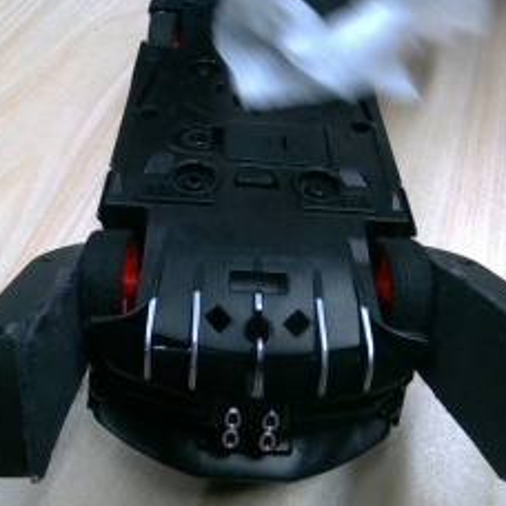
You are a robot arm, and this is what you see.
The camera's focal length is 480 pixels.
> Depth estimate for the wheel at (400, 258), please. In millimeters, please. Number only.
83
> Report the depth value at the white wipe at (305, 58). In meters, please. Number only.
0.117
